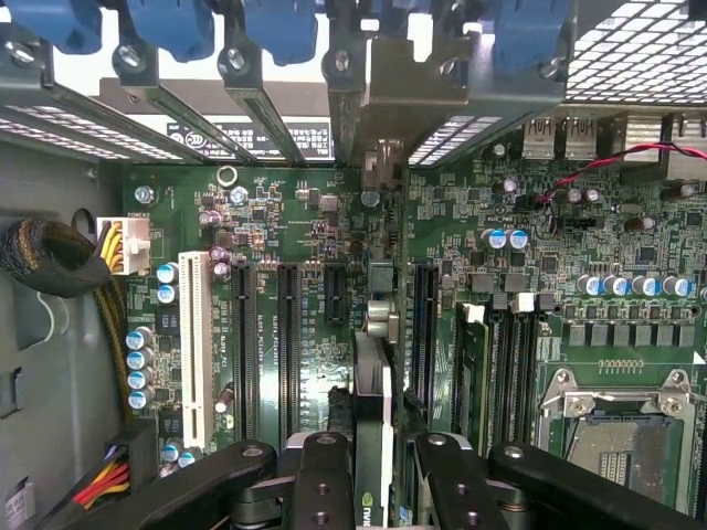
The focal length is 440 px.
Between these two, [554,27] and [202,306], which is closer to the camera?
[554,27]

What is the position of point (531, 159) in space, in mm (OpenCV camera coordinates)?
(79, -49, 192)

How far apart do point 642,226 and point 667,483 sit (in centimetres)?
12.8

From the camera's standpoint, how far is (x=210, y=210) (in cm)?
19.3

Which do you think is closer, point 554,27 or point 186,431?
point 554,27

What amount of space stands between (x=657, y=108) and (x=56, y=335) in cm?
23.7

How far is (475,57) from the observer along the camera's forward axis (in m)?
0.083

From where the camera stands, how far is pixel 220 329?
0.197 meters

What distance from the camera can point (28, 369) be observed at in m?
0.147

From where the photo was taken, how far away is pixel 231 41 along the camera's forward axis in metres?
0.081

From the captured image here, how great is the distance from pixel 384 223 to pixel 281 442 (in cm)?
11.3

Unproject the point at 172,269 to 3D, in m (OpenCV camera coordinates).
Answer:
(-0.078, 0.000, 0.189)

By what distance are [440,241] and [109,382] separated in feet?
0.531

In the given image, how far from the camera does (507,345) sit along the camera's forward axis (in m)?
0.200

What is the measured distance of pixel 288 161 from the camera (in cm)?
18.4

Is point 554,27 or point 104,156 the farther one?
point 104,156

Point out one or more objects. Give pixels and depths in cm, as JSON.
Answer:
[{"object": "motherboard", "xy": [276, 211], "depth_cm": 19.4}, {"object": "gpu", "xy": [373, 388], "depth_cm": 13.0}]

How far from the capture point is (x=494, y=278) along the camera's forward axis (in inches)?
7.80
